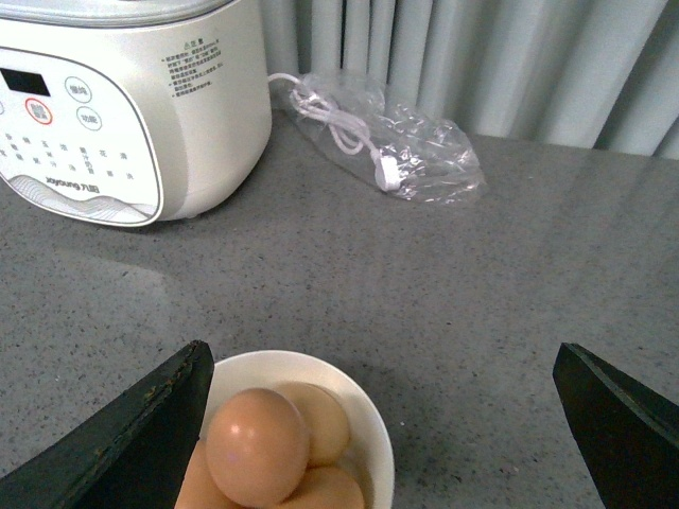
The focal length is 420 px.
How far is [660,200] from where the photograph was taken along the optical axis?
44.5 centimetres

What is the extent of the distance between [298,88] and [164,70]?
256mm

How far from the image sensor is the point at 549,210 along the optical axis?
1.390ft

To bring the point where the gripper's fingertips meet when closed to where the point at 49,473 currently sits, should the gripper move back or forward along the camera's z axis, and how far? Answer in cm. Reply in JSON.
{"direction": "back", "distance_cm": 4.0}

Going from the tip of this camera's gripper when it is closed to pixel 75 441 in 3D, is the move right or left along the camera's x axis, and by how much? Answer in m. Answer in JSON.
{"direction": "left", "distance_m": 0.050}

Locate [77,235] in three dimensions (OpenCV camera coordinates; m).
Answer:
(-0.226, -0.020, 0.361)

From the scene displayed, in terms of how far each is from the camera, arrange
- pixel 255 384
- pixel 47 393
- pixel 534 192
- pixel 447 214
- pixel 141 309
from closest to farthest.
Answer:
1. pixel 255 384
2. pixel 47 393
3. pixel 141 309
4. pixel 447 214
5. pixel 534 192

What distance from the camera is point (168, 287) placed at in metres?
0.324

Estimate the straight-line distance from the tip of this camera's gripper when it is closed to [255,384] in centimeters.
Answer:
15.1

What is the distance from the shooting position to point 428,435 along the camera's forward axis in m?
0.251

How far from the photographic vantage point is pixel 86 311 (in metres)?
0.304

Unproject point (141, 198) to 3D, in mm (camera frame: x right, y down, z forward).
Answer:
(-150, -46, 316)

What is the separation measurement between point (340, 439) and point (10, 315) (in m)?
0.256

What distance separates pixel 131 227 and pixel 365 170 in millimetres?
235

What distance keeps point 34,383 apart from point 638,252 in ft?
1.599

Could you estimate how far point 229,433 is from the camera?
16.5 cm

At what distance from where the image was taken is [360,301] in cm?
32.4

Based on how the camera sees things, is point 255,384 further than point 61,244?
No

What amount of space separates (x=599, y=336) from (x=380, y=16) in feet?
1.244

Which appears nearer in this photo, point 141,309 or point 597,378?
point 597,378

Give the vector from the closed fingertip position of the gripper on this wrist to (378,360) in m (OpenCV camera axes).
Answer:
(0.018, 0.046, 0.187)

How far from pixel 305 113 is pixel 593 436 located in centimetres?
47.9

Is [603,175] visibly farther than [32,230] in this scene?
Yes

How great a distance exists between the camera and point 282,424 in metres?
0.169

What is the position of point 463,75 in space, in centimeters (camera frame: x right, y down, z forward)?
(14.8, -22.1, 50.5)

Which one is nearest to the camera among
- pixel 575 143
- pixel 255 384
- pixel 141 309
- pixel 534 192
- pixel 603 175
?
pixel 255 384

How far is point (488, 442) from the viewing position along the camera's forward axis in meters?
0.250
